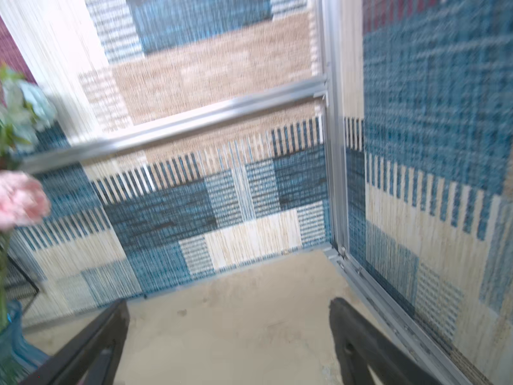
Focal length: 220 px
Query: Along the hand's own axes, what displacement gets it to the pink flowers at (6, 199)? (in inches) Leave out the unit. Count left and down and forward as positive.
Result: [10.4, 1.3, 6.2]
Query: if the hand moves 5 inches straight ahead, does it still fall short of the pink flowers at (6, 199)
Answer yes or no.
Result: yes
